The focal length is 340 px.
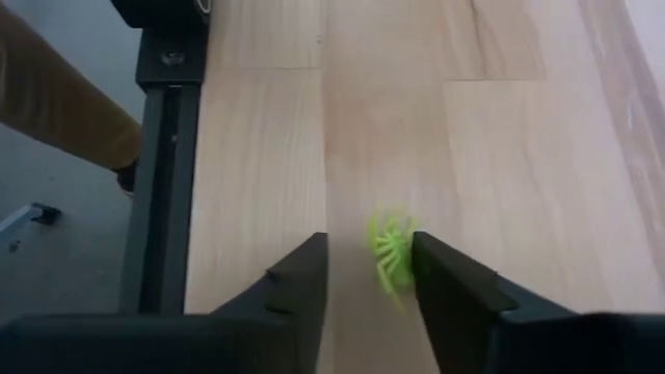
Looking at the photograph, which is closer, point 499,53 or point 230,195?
point 230,195

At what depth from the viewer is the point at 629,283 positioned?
0.401 ft

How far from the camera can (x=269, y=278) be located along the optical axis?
0.073 m

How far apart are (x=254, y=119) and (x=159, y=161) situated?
37 mm

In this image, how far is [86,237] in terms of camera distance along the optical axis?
83.2 cm

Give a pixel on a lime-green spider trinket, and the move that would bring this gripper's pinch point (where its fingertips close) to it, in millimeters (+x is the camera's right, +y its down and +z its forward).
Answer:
[392, 255], offset (9, 4, 5)

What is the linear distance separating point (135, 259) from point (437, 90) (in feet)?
0.423

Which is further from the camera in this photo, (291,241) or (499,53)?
(499,53)

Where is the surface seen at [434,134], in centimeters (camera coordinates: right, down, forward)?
(3.9, -2.1, 13.1)

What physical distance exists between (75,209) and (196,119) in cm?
94.4

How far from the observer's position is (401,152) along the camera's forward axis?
0.419 ft

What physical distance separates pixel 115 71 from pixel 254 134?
1073 millimetres

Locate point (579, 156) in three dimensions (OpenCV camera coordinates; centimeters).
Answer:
(9.8, -1.3, 13.4)

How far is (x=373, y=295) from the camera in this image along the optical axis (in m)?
0.114

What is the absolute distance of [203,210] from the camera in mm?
118

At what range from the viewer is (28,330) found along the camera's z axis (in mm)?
37

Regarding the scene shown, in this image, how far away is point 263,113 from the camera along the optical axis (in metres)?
0.128

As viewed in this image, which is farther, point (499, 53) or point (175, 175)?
point (499, 53)
